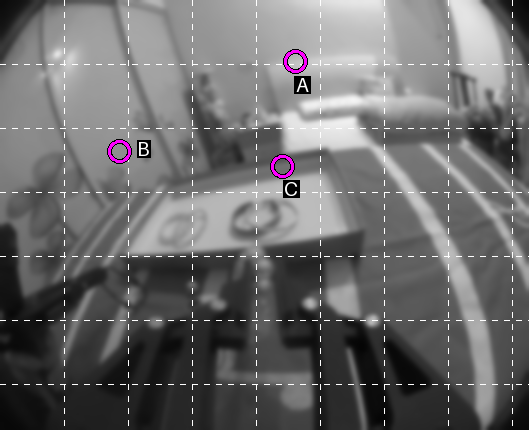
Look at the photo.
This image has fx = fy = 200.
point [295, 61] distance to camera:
1598 millimeters.
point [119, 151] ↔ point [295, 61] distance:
1785 millimeters.
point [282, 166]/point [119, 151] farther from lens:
Point [119, 151].
